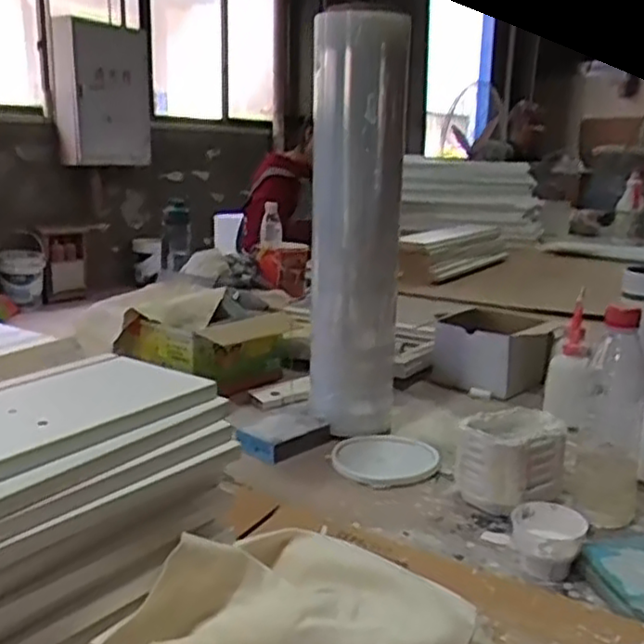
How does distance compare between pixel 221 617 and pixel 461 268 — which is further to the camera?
pixel 461 268

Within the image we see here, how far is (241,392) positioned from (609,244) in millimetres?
1972

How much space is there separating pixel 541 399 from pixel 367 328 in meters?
0.35

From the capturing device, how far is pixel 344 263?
843 millimetres

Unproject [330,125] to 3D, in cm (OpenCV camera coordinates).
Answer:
(1.0, -22.3, 82.7)

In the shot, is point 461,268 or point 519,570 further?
point 461,268

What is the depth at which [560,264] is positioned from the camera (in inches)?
101.14

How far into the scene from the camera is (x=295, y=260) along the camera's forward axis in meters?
1.70

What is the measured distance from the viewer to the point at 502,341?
1.05 meters

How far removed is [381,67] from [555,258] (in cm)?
195.6

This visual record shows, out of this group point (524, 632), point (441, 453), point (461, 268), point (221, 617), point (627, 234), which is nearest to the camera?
point (221, 617)

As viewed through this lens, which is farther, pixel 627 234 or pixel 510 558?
pixel 627 234

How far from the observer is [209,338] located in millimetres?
990

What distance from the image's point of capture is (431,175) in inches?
110.46

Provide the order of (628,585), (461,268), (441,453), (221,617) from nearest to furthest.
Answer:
(221,617), (628,585), (441,453), (461,268)

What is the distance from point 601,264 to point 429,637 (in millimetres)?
2314

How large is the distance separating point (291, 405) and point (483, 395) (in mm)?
291

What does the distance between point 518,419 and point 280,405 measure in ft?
1.15

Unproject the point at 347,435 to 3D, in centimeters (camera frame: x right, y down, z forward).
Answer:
(3.2, 14.3, 91.0)

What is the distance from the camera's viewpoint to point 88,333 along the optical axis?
1058mm

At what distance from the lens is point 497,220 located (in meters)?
2.32

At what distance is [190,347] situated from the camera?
3.245 ft

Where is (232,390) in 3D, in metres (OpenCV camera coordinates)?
(-0.134, 0.102, 1.079)
